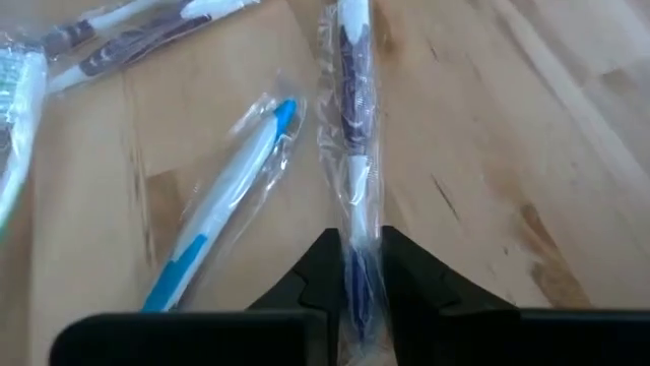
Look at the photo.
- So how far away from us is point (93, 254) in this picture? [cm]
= 11.8
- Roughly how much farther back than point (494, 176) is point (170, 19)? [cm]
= 3.1
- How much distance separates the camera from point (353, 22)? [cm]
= 14.9
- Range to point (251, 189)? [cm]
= 12.0
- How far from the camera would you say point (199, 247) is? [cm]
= 10.9
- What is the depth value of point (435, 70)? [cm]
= 13.9
